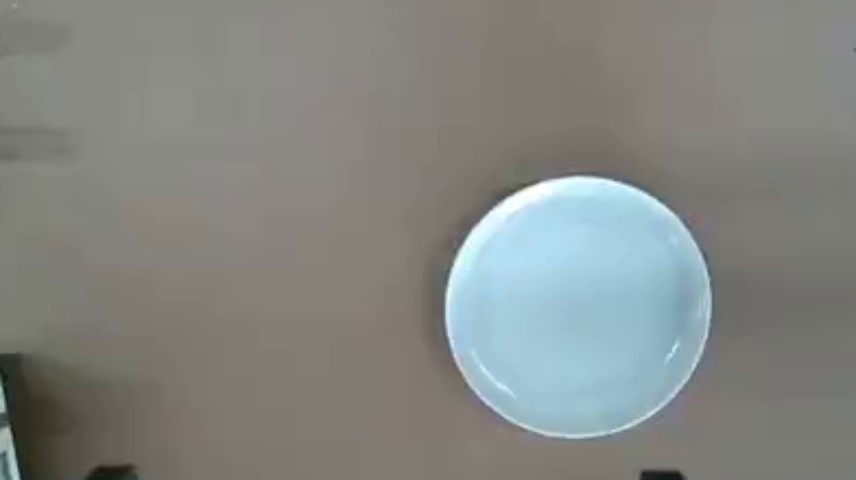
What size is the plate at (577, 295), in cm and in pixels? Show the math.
True size ≈ 18.5 cm
Edge pixels: (446, 307), (710, 307)
Size in pixels = 710 - 446 = 264 px
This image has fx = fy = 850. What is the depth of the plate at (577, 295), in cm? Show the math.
Distance = focal length × true size / size in pixels = 850 × 18.5 / 264 = 59.6 cm
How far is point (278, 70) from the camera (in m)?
0.589
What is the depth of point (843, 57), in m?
0.596
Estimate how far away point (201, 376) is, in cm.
60.9
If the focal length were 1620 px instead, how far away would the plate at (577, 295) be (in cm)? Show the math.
Distance = focal length × true size / size in pixels = 1620 × 18.5 / 264 = 113.5 cm
